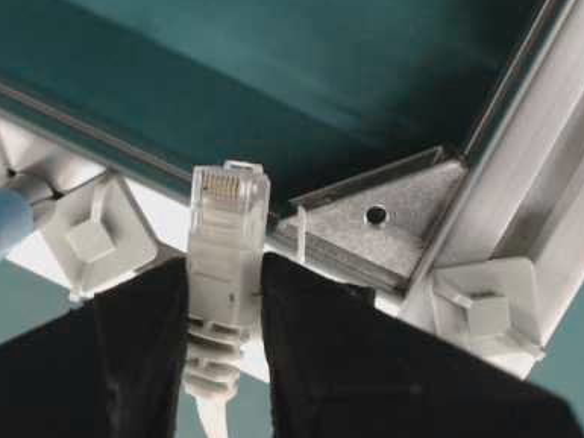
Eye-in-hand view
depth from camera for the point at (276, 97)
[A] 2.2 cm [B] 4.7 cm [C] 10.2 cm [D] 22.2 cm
D
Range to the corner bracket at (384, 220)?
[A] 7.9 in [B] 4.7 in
A
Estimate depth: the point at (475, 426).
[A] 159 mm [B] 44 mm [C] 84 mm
C
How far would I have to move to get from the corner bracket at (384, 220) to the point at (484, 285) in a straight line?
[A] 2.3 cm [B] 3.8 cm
A
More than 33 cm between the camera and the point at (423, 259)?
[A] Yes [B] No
B
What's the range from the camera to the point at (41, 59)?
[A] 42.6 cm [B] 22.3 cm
B
